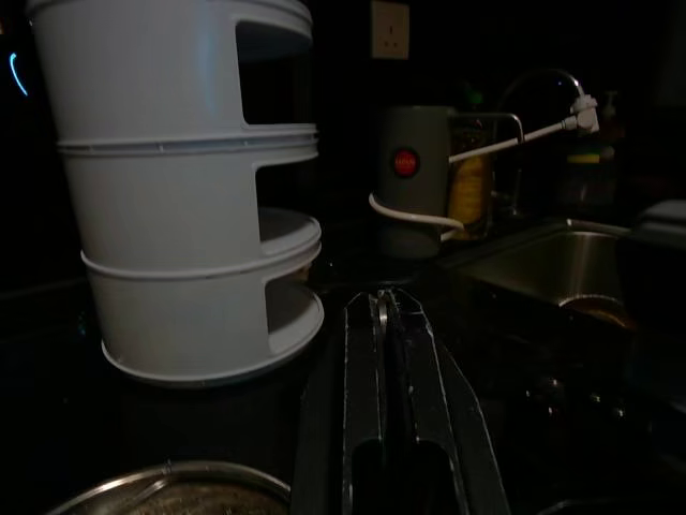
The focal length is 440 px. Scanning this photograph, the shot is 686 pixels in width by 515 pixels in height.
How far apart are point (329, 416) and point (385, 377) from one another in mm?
12

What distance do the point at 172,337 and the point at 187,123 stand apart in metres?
0.171

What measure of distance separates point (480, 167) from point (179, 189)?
58.0 centimetres

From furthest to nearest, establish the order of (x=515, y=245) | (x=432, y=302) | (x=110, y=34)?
1. (x=515, y=245)
2. (x=432, y=302)
3. (x=110, y=34)

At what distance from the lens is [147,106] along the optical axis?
1.016ft

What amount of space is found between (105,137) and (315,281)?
0.355 m

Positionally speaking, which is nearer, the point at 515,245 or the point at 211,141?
the point at 211,141

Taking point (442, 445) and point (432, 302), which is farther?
point (432, 302)

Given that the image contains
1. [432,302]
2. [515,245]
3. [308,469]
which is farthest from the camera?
[515,245]

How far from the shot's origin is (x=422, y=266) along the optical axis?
2.233ft

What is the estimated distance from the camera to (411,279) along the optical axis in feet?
2.080

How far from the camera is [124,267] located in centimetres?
34.5

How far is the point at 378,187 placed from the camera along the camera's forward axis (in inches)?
26.73

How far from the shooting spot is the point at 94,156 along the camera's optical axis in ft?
1.066

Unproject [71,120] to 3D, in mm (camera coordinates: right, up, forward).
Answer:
(-208, 101, 328)

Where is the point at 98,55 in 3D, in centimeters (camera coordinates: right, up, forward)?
(-17.4, 13.9, 30.3)

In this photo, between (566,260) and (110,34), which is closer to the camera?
(110,34)

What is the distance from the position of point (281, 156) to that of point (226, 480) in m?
0.245

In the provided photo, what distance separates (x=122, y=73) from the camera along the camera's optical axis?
305 mm

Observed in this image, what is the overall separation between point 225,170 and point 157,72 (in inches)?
3.17

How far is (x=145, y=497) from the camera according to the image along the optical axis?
255mm

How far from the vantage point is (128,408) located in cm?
35.6

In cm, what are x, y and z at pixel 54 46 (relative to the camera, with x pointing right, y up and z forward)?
(-21.1, 14.9, 31.3)
